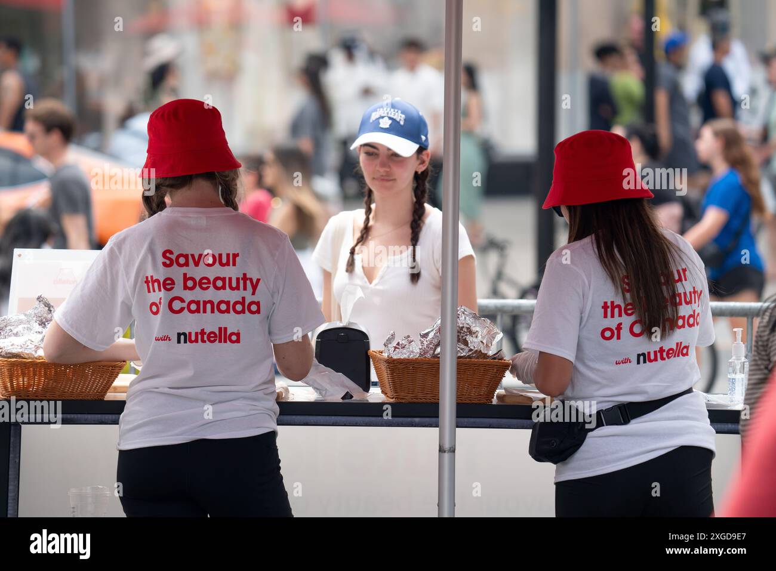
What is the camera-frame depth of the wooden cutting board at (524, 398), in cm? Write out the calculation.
Edge pixels: (495, 396), (553, 400)
Actual span across the line of sight ≈ 18.3 cm
Span in the image = √((553 − 495)² + (400 − 396)²) = 58 px
Focal length ≈ 1020 px
Distance = focal length × actual span ÷ span in the image = 1020 × 18.3 ÷ 58 = 321.8 cm
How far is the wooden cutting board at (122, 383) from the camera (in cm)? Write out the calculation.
Edge pixels: (108, 393), (136, 375)
Actual span across the line of sight ≈ 11.0 cm
Span in the image = √((136 − 108)² + (393 − 375)²) = 33 px
Distance = focal length × actual span ÷ span in the image = 1020 × 11.0 ÷ 33 = 340.0 cm
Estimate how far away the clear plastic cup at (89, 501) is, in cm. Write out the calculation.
Edge pixels: (69, 501), (109, 501)
Actual span across the line of sight ≈ 12.9 cm
Span in the image = 109 − 69 = 40 px
Distance = focal length × actual span ÷ span in the image = 1020 × 12.9 ÷ 40 = 328.9 cm
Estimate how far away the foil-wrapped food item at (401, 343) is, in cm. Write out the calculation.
Edge pixels: (383, 345), (420, 345)
Actual span across the line of sight ≈ 11.4 cm
Span in the image = 420 − 383 = 37 px
Distance = focal length × actual span ÷ span in the image = 1020 × 11.4 ÷ 37 = 314.3 cm
